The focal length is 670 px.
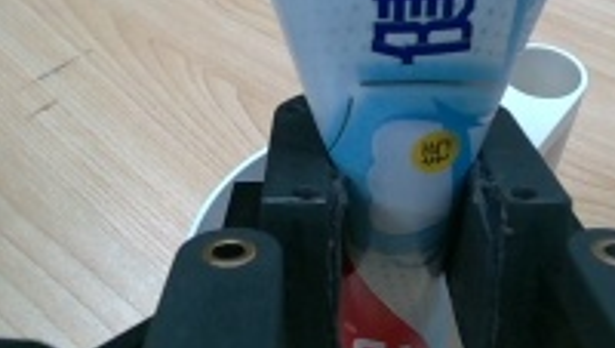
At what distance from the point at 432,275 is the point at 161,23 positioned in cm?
28.4

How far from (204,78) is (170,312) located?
0.848 feet

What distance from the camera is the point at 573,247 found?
0.237ft

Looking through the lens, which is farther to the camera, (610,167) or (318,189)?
(610,167)

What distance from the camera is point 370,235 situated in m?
0.09

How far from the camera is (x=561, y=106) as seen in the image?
0.15 m

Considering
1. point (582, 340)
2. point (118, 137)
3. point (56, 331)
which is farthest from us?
point (118, 137)

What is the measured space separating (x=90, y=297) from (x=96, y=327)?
0.01m

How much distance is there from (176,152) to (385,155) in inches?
8.47

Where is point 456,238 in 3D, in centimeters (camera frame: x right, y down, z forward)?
(2.0, 0.9, 9.1)

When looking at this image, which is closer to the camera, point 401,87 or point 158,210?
point 401,87

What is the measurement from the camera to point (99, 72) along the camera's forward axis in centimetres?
32.1

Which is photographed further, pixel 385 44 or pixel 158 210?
pixel 158 210

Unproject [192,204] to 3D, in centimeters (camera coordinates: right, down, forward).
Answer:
(-4.5, 1.2, 26.7)

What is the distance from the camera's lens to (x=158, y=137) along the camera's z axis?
290 mm

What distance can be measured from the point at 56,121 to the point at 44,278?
8.1 centimetres

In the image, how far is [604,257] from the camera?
7.1cm

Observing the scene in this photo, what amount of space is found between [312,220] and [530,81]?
105 millimetres

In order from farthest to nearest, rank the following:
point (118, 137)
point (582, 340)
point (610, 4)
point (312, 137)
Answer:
point (610, 4)
point (118, 137)
point (312, 137)
point (582, 340)

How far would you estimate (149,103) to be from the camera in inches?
12.01

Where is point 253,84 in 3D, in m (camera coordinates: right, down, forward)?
(-0.025, -0.042, 0.310)

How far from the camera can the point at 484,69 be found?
71 millimetres

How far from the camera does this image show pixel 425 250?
9.1 centimetres
